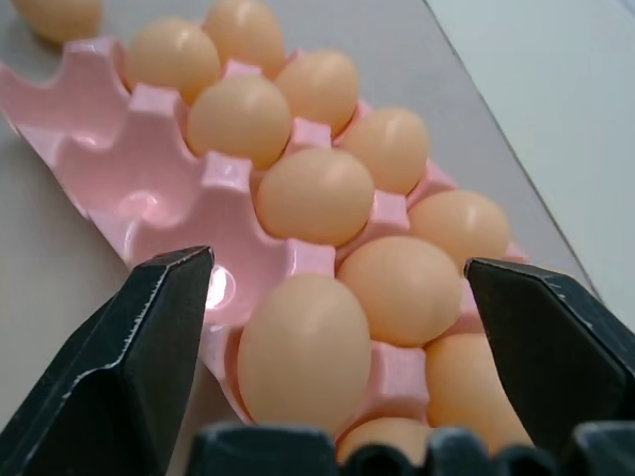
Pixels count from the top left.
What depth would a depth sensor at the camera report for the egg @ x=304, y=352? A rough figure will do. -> around 11 centimeters
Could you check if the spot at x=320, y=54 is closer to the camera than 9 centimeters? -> no
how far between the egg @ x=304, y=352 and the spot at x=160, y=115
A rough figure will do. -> around 11 centimeters
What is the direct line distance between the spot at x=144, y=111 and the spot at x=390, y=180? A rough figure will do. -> around 10 centimeters
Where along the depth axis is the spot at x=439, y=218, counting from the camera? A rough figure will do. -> around 17 centimeters
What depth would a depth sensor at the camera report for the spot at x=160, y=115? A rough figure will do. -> around 16 centimeters
